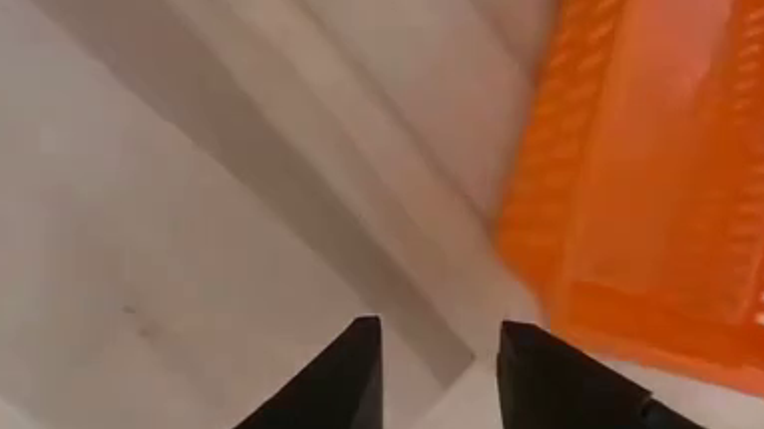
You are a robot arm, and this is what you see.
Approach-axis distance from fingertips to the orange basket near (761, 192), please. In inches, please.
4.0 in
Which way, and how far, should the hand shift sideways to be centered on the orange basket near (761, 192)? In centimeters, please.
Right 10.7 cm
